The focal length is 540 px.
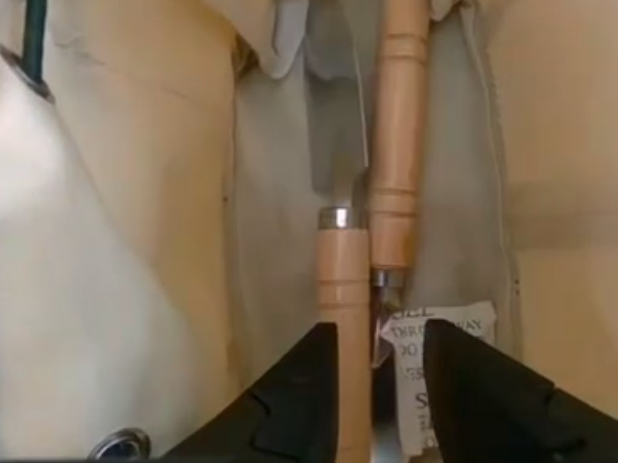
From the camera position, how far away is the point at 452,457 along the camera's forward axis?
87 millimetres

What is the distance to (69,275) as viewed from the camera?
2.91 inches

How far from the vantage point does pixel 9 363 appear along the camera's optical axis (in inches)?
2.59

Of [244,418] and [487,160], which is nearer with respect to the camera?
[244,418]

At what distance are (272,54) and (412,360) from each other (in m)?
0.103

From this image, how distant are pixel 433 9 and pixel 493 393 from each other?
0.441ft

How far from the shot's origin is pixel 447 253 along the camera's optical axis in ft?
0.573

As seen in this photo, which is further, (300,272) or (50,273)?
(300,272)

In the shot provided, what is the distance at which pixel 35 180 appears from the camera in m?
0.070

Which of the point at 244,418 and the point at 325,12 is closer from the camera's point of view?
the point at 244,418

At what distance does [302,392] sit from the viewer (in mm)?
73

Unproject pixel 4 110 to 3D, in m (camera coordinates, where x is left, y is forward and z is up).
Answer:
(0.038, 0.068, 0.015)

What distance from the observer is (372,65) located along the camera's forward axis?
0.174m

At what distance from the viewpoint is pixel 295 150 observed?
0.181 metres

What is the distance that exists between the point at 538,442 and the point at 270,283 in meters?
0.124

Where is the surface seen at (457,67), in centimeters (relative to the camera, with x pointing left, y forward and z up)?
(-4.9, 17.6, 5.4)

